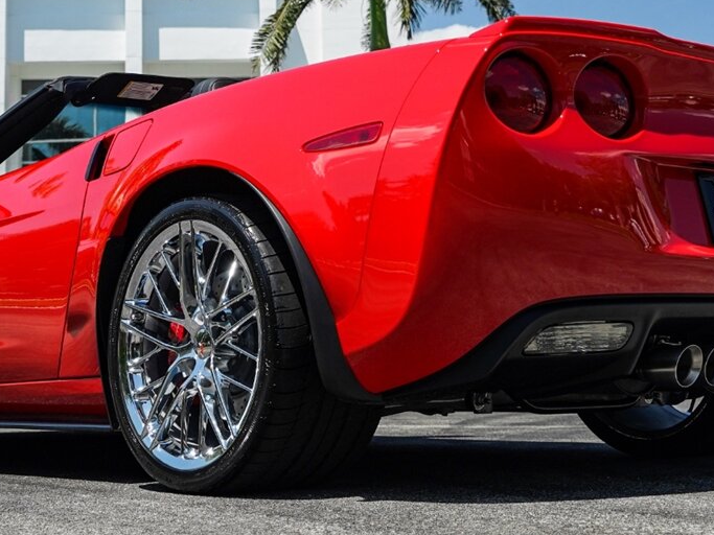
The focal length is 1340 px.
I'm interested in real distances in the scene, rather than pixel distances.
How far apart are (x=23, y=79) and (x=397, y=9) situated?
18601 mm

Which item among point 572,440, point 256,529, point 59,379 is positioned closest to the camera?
point 256,529

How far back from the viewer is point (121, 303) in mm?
3734

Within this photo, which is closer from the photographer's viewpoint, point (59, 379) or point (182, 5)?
point (59, 379)

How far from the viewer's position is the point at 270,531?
2.81 metres

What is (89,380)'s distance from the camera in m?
3.92

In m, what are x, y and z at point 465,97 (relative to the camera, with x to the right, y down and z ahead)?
(0.25, -0.39, 3.07)

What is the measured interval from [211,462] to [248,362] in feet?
0.89

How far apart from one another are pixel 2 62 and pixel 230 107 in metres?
33.5

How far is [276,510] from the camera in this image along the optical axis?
3.15 metres

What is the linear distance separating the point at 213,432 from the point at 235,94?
0.91 metres

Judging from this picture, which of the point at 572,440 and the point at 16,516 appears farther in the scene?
the point at 572,440

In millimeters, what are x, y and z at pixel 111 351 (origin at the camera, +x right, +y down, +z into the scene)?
(-690, 236, 3773)

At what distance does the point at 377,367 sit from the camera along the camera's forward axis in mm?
3153

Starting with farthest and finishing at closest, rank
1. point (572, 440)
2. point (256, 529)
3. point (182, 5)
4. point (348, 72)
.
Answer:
point (182, 5) > point (572, 440) > point (348, 72) > point (256, 529)

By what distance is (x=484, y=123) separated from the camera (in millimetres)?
3081

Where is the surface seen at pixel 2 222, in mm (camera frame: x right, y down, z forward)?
(-1136, -145, 4265)

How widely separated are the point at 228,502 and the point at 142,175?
984 mm

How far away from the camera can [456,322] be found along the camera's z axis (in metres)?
3.09

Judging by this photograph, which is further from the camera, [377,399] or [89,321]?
[89,321]

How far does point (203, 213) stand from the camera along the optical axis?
352 centimetres

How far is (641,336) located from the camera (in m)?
3.23

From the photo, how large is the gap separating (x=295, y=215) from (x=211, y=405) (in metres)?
0.57
